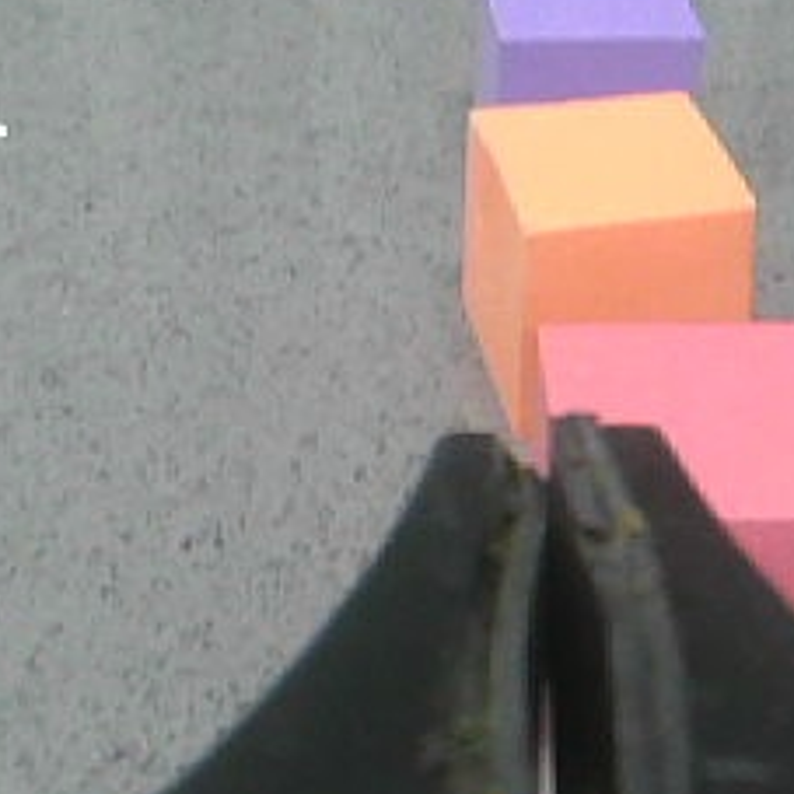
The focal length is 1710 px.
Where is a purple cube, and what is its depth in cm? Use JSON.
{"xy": [582, 22], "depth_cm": 49.5}
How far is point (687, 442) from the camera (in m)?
0.33
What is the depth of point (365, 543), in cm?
39.0
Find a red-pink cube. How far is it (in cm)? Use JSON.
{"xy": [743, 403], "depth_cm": 34.3}
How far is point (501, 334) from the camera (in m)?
0.43
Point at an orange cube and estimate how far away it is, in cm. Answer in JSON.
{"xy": [613, 211], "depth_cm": 40.4}
